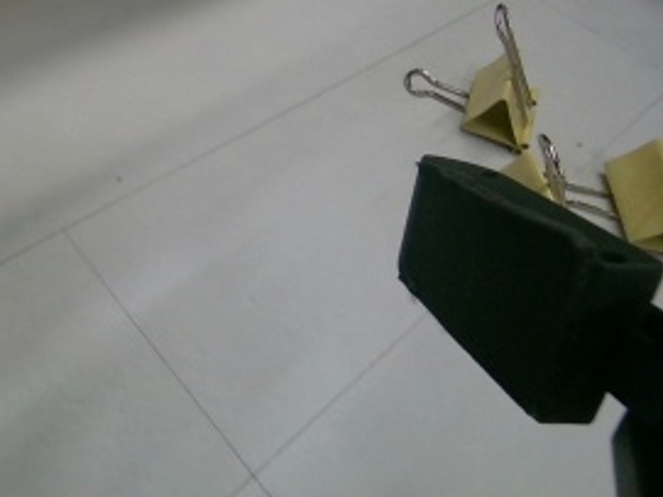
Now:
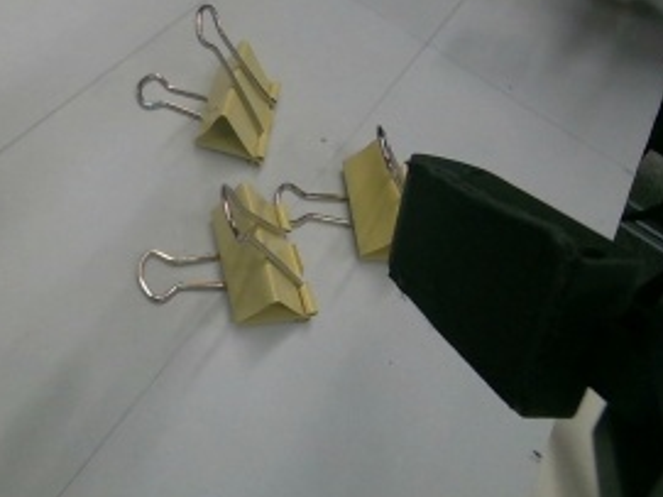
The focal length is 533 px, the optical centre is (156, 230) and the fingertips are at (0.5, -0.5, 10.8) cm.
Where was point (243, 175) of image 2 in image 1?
[506, 159]
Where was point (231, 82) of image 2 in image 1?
[509, 74]
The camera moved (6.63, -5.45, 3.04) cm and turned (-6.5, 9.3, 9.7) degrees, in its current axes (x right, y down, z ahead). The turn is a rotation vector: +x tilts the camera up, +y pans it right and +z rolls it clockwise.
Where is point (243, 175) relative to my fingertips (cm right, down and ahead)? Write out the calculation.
Match in image 1: (506, 159)
Lens distortion: small
Without the rotation = (506, 159) rotated by (6.5, -9.3, -9.7) degrees = (380, 57)
Shift in x = 380 − 243 = 137 px
Pixels from centre = 380 − 156 = 224 px
Depth = (focal length × move right − pixels from centre × move ahead) ÷ shift = (533 × 6.63 − 224 × 3.04) ÷ 137 = (3533.79 − 680.96) ÷ 137 = 2852.83 ÷ 137 = 20.8 cm
Right of the camera = (x − centre x) × depth ÷ focal length = (243 − 156) × 20.8 ÷ 533 = 3.4 cm
Down from the camera = (y − centre y) × depth ÷ focal length = (175 − 230) × 20.8 ÷ 533 = -2.1 cm
Offset = (right, down, depth) − fingertips = (3.4, -2.1, 20.8) − (0.5, -0.5, 10.8) = (2.9, -1.6, 10.0) cm
Between the fingers? no
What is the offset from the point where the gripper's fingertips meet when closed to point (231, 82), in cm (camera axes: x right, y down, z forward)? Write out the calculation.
Match in image 1: (509, 74)
Lens distortion: small
Without the rotation = (509, 74) rotated by (6.5, -9.3, -9.7) degrees = (374, -26)
Shift in x = 374 − 231 = 143 px
Pixels from centre = 374 − 156 = 218 px
Depth = (focal length × move right − pixels from centre × move ahead) ÷ shift = (533 × 6.63 − 218 × 3.04) ÷ 143 = (3533.79 − 662.72) ÷ 143 = 2871.07 ÷ 143 = 20.1 cm
Right of the camera = (x − centre x) × depth ÷ focal length = (231 − 156) × 20.1 ÷ 533 = 2.8 cm
Down from the camera = (y − centre y) × depth ÷ focal length = (82 − 230) × 20.1 ÷ 533 = -5.6 cm
Offset = (right, down, depth) − fingertips = (2.8, -5.6, 20.1) − (0.5, -0.5, 10.8) = (2.3, -5.1, 9.3) cm
Between the fingers? no
